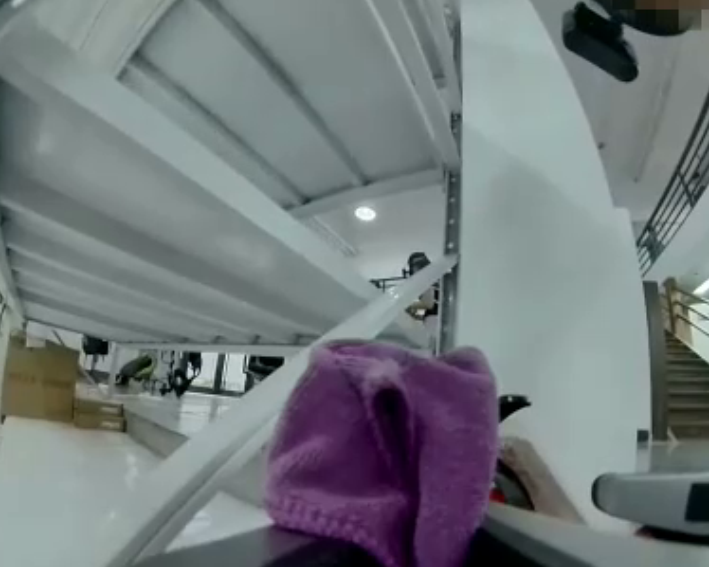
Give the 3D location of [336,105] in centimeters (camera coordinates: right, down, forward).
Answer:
(-4.8, -35.9, 57.3)

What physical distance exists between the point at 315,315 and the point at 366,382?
0.407 m

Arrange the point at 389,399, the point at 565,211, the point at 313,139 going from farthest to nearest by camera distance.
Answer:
the point at 313,139
the point at 565,211
the point at 389,399

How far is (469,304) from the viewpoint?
34.7 cm

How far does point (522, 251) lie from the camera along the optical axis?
336mm

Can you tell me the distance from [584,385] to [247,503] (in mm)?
795

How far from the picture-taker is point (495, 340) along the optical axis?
309 millimetres

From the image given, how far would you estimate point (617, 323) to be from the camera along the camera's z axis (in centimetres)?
23.6

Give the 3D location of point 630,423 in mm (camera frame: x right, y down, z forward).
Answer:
(286, 134, 185)

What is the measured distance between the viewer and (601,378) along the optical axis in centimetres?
22.3

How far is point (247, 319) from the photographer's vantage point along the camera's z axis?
0.580 metres

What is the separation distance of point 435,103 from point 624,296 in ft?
1.536

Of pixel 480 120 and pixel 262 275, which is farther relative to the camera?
pixel 480 120

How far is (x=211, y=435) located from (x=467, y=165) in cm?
48.1

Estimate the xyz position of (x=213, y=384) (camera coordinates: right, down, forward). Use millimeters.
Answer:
(-2472, 1581, 4646)

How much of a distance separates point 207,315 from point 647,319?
2.809m

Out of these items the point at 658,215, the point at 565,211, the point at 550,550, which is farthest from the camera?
the point at 658,215

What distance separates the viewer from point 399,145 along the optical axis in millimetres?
634

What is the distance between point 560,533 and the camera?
0.142 ft

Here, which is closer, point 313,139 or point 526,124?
point 526,124

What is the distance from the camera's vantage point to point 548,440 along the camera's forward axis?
0.227 meters

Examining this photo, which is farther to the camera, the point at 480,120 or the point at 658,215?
the point at 658,215

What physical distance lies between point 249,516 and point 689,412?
3.072 metres
